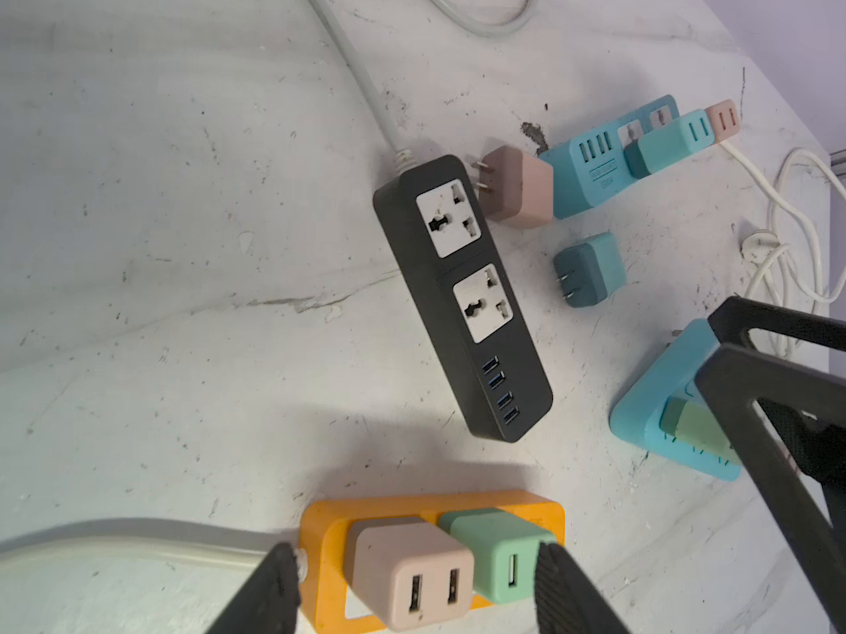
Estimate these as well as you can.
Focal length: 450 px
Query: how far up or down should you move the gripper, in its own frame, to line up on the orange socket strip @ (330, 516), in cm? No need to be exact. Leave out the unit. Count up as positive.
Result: -9
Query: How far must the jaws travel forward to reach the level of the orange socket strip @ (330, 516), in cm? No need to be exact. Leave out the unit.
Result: 9
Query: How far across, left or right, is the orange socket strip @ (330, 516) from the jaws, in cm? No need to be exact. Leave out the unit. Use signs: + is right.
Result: -4
